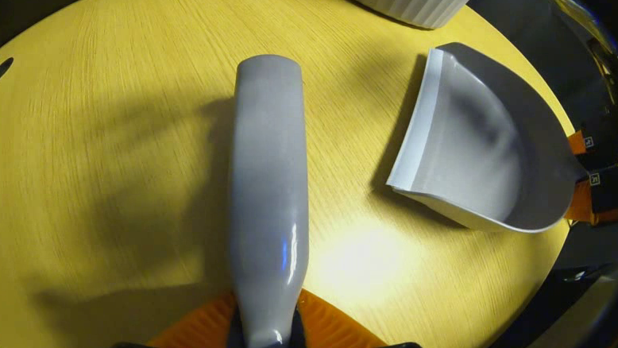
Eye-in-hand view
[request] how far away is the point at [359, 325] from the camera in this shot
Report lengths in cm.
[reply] 8.6
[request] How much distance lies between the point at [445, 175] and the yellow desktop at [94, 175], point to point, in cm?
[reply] 23.8
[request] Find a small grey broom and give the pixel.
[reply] [268, 183]
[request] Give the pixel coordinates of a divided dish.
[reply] No divided dish in this image
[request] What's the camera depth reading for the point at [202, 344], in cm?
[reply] 6.5
